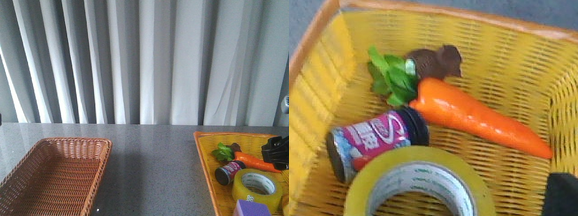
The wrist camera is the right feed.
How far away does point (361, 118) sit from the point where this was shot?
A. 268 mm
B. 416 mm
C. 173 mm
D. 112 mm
B
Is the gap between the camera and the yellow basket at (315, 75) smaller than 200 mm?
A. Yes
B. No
B
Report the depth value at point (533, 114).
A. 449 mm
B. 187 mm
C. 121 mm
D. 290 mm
A
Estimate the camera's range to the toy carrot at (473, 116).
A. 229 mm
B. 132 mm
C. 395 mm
C
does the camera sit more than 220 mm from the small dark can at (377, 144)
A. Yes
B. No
A
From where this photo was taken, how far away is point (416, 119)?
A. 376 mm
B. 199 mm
A
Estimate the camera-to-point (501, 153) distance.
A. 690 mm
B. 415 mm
B
